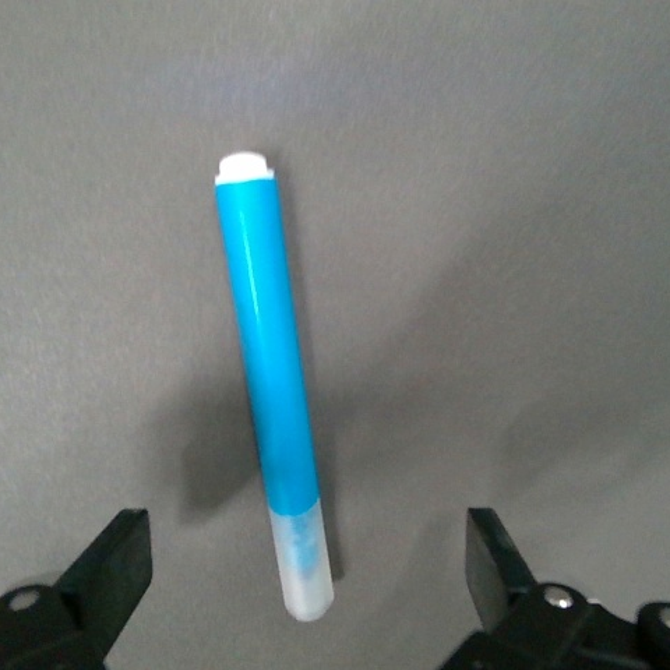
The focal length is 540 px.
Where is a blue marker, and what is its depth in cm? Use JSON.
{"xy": [247, 194], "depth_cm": 12.9}
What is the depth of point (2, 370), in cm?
15.0
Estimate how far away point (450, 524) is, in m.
0.171
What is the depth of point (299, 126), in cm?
14.3
